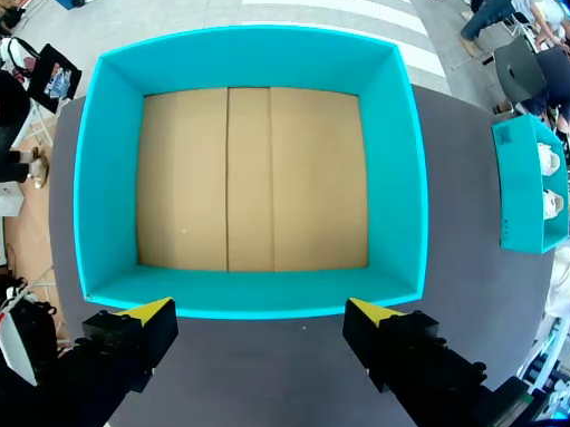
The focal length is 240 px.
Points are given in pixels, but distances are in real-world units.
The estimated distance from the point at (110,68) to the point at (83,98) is 21 centimeters.
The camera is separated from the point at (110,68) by 20 centimeters.
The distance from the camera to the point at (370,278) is 29 centimeters.
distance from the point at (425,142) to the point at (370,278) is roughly 27 centimeters
